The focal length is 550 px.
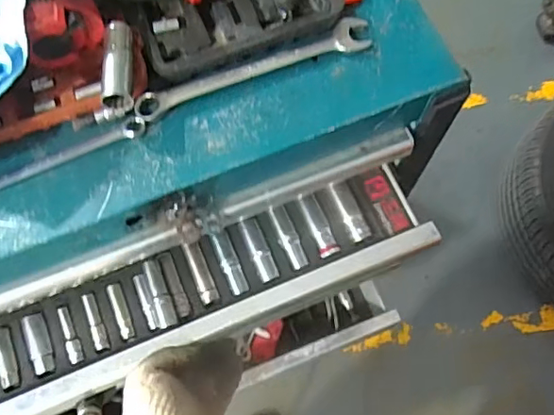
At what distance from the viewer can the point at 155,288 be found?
0.59 meters

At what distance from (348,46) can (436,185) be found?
915 millimetres

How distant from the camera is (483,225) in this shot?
4.265 ft

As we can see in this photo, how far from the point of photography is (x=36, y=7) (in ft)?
1.40

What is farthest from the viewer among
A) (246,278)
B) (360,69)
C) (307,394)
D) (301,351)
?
(307,394)

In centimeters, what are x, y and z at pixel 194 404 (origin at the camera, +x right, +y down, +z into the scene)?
(-7.8, 18.8, 52.6)

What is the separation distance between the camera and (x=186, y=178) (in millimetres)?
476

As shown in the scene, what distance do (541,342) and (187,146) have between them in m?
1.12

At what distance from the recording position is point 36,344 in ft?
1.92

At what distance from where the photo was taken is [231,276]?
0.61 metres

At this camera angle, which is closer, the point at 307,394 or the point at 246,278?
the point at 246,278

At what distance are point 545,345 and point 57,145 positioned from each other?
3.958ft

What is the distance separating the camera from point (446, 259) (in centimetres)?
129.4

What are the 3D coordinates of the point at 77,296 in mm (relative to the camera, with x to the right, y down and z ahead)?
(-217, 97, 599)

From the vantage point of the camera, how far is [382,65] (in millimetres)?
506

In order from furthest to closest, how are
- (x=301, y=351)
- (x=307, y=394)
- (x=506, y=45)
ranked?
(x=506, y=45)
(x=307, y=394)
(x=301, y=351)

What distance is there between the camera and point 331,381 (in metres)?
1.29

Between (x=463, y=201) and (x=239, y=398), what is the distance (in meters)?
0.71

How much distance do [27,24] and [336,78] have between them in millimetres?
260

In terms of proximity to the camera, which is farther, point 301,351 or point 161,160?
point 301,351

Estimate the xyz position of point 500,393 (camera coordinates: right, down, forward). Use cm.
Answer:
(51.6, 43.0, 127.1)

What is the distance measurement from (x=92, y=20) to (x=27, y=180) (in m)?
0.15
